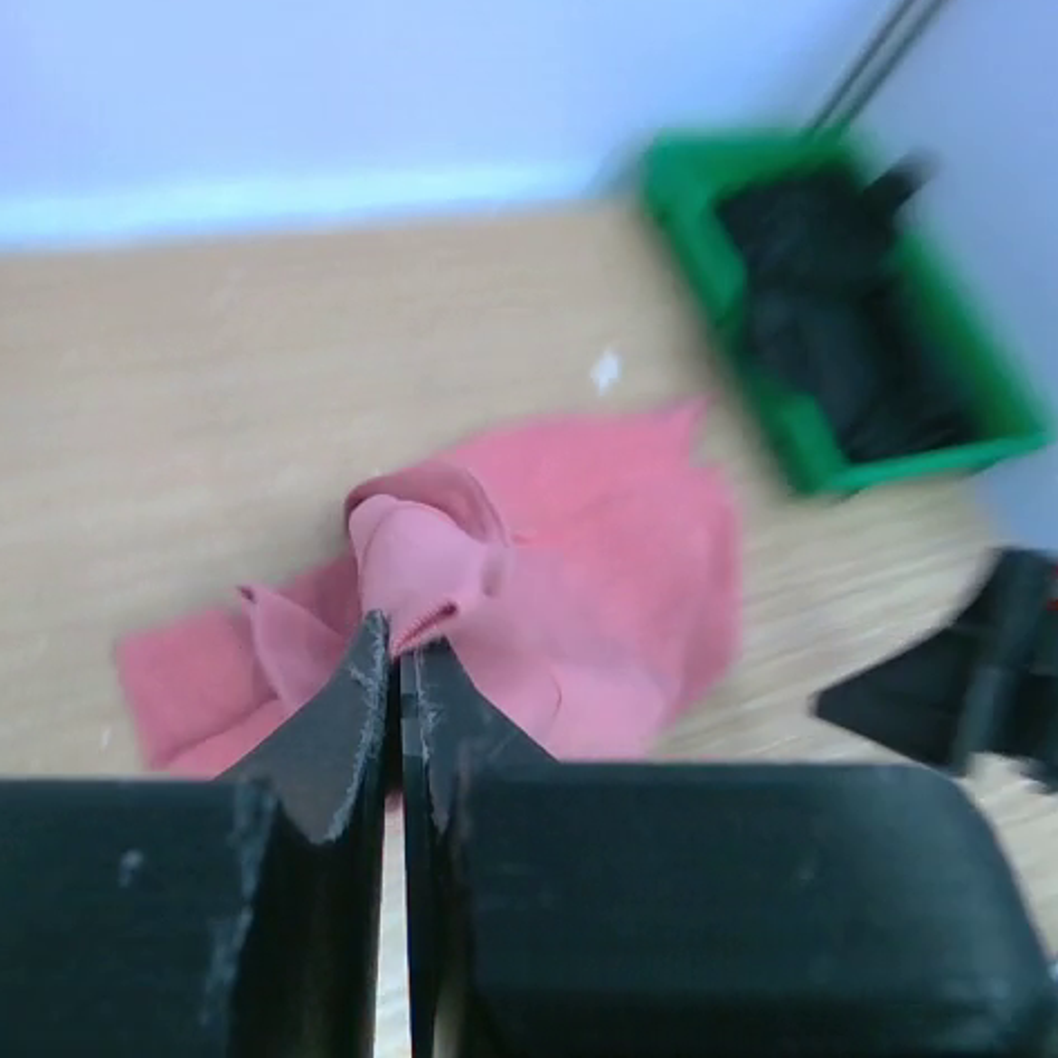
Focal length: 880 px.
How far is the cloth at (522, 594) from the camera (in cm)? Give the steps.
Actual span ≈ 44.2 cm
Endpoints: (131, 636), (736, 572)
Apparent span = sqrt((736 - 131)^2 + (636 - 572)^2) = 608 px
Distance from the camera = focal length * actual span / apparent span = 880 * 44.2 / 608 = 64.0 cm
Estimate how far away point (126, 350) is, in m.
0.646
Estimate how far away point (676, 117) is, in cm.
81.0
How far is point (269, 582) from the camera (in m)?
0.589
